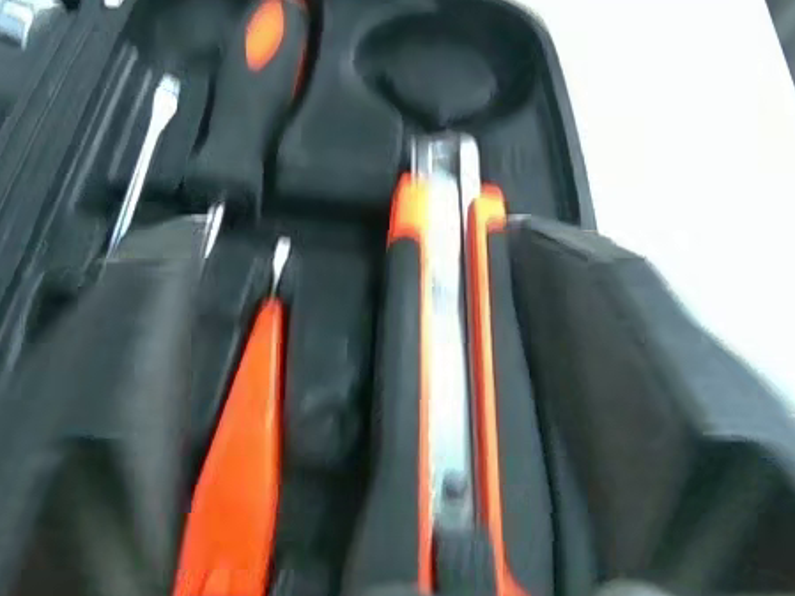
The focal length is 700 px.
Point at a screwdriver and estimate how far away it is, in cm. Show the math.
Position in the image: (262, 61)
Edges: (213, 102), (279, 124)
Span in the image = √((279 − 213)² + (124 − 102)²) = 70 px
Actual span ≈ 1.8 cm
Depth = focal length × actual span / span in the image = 700 × 1.8 / 70 = 18.0 cm
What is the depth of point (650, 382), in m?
0.066
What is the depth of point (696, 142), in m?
0.214
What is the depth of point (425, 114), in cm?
19.6
